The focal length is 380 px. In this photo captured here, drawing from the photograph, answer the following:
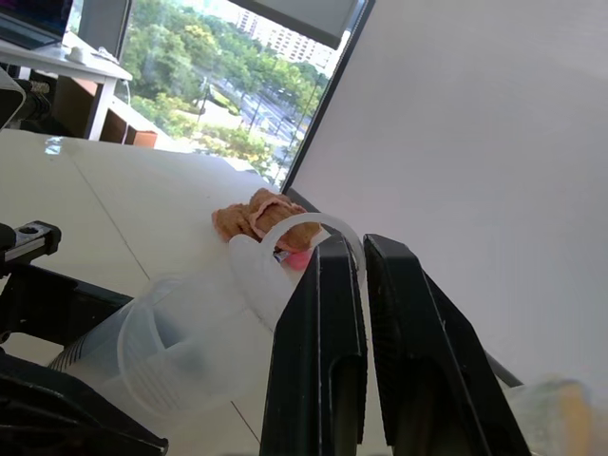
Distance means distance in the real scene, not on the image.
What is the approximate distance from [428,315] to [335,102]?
2.774 feet

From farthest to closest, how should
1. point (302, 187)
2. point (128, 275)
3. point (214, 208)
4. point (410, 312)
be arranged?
point (302, 187) → point (214, 208) → point (128, 275) → point (410, 312)

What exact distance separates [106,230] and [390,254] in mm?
453

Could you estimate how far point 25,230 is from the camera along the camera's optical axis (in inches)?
6.86

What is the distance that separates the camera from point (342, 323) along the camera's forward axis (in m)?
0.062

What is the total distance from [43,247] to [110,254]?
0.264 meters

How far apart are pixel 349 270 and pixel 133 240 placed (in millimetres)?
442

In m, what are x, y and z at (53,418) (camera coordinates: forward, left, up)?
(0.097, 0.064, -0.049)

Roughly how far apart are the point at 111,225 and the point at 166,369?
38.2 centimetres

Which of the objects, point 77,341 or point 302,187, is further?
point 302,187

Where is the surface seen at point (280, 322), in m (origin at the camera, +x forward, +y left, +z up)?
(0.069, 0.003, -0.017)

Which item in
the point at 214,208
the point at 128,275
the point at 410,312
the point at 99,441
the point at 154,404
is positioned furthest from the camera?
the point at 214,208

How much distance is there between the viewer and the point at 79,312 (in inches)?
6.27

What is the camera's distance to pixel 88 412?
0.097 m

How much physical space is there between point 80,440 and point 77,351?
0.066 m

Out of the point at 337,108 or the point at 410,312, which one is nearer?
the point at 410,312

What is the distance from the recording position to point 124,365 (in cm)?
14.0

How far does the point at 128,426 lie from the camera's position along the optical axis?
0.100m

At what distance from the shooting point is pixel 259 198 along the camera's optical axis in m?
0.556

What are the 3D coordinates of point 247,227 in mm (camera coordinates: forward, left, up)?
(531, 72, 2)

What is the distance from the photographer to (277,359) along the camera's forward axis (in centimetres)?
6.3

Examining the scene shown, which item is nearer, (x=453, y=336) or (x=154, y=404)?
(x=453, y=336)

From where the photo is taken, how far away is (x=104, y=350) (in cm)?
14.8
